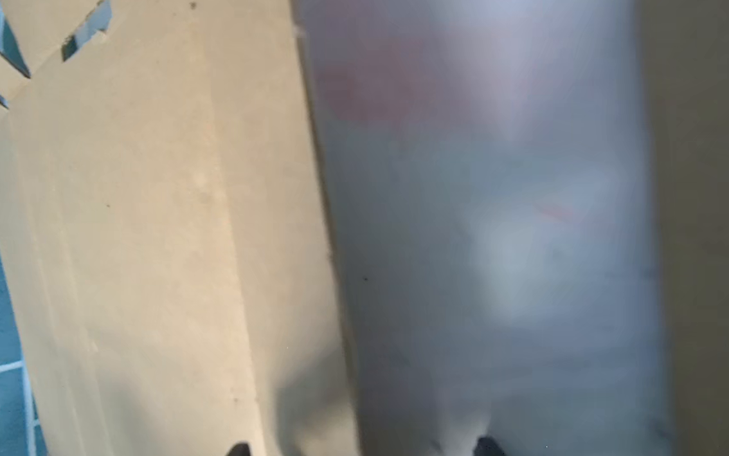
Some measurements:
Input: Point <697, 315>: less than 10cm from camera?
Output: yep
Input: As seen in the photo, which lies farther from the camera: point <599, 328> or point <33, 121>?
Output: point <33, 121>
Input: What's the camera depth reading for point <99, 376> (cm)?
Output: 21.5cm
